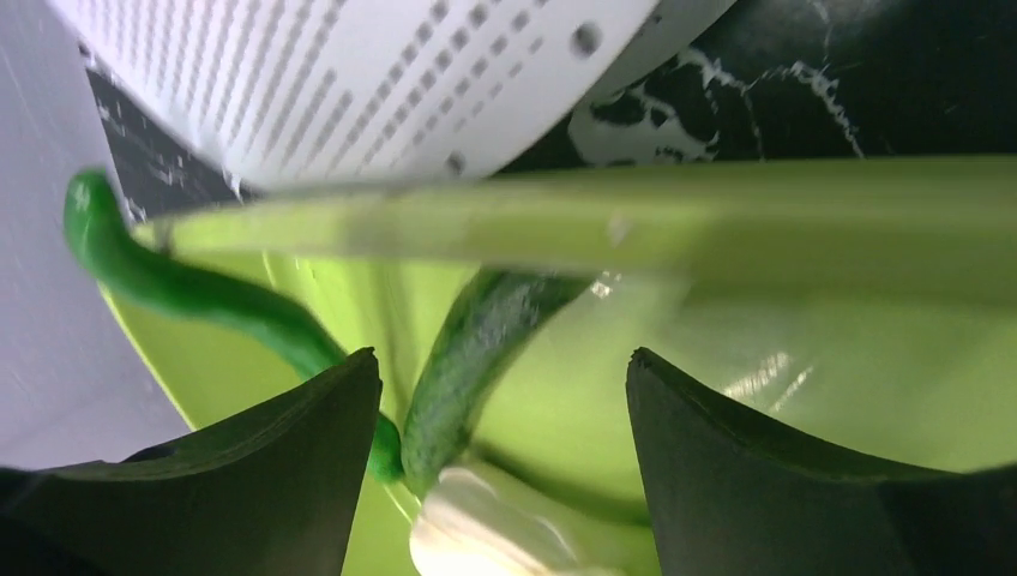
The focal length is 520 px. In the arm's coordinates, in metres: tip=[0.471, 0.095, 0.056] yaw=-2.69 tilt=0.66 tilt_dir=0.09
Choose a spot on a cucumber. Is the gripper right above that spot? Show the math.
Cucumber: at (480, 348)
Where the gripper would land: (522, 340)
Offset right in the picture ≈ -0.014 m
Offset up in the picture ≈ -0.009 m
Picture right, in the arm's axes = (cos(yaw), sin(yaw)) = (cos(-2.69), sin(-2.69)) = (-0.900, -0.436)
Picture up, in the arm's axes = (-sin(yaw), cos(yaw)) = (0.436, -0.900)
Move = offset right * picture right + offset up * picture up = -0.014 * (-0.900, -0.436) + (-0.009) * (0.436, -0.900) = (0.009, 0.014) m
New position = tip + move = (0.471, 0.095) + (0.009, 0.014) = (0.480, 0.109) m
Distance to move = sqrt(0.009^2 + 0.014^2) = 0.017 m
Lined up (within 0.02 m)? 0.017 < 0.02, so yes
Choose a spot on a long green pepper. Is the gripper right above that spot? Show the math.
Long green pepper: at (180, 282)
Where the gripper would land: (522, 340)
Offset right in the picture ≈ -0.076 m
Offset up in the picture ≈ 0.021 m
Picture right, in the arm's axes = (cos(yaw), sin(yaw)) = (cos(-2.69), sin(-2.69)) = (-0.900, -0.436)
Picture up, in the arm's axes = (-sin(yaw), cos(yaw)) = (0.436, -0.900)
Move = offset right * picture right + offset up * picture up = -0.076 * (-0.900, -0.436) + 0.021 * (0.436, -0.900) = (0.078, 0.014) m
New position = tip + move = (0.471, 0.095) + (0.078, 0.014) = (0.549, 0.109) m
Distance to move = sqrt(0.078^2 + 0.014^2) = 0.079 m
Lined up (within 0.02 m)? 0.079 >= 0.02, so no
